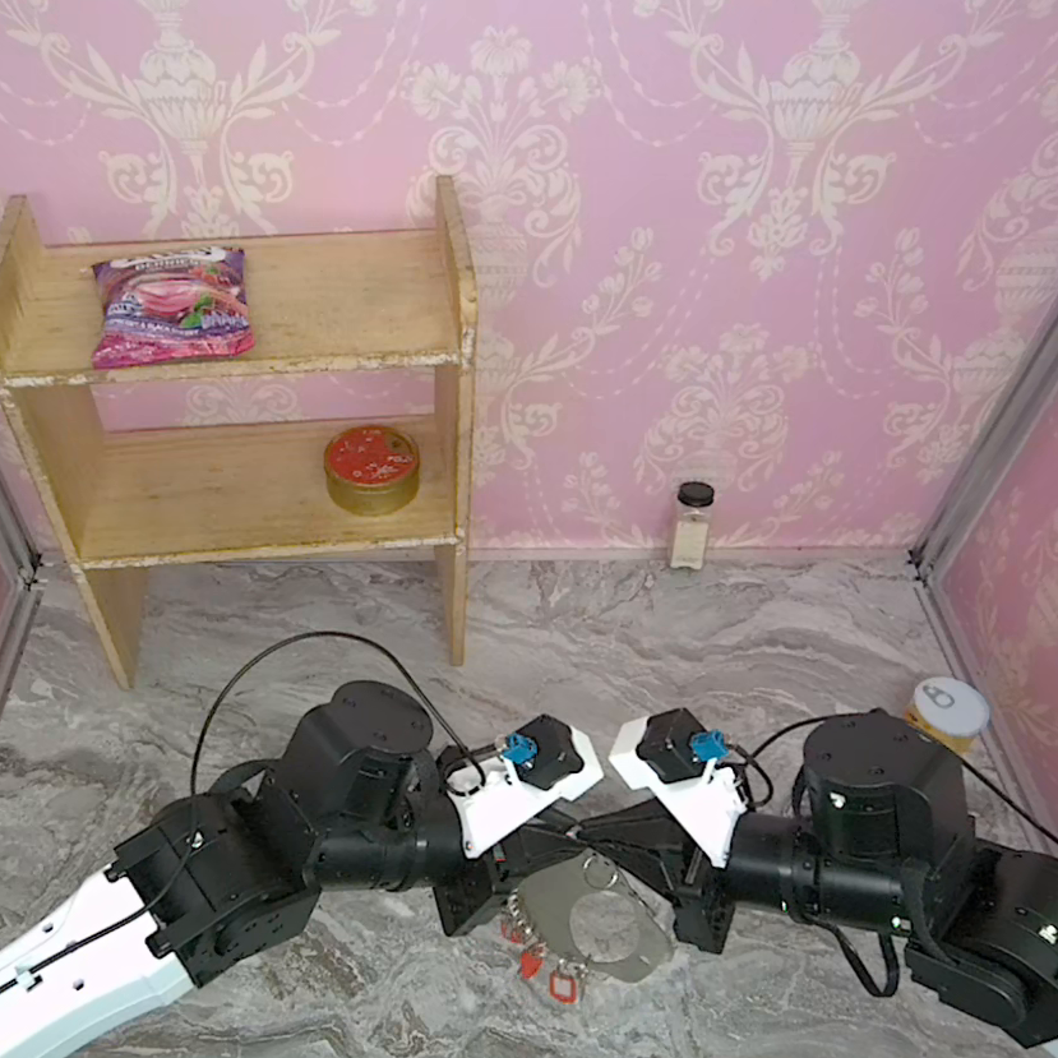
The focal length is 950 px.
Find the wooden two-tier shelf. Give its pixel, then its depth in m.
(126, 503), 0.990 m
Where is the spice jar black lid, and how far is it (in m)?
(693, 498), 1.173 m
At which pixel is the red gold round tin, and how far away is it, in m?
(370, 472), 0.965 m
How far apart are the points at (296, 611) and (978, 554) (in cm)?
85.7
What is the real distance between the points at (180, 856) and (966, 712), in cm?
87.8
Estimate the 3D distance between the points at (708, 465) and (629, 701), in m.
0.32
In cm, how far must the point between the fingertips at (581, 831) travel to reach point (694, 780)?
12.9
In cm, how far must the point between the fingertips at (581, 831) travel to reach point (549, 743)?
14.0
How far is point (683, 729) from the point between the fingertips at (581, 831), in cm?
14.0
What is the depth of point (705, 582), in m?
1.21
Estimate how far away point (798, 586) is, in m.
1.21
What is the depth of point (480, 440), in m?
1.14
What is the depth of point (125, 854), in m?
0.47
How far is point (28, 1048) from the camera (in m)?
0.43
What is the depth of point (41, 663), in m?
1.13
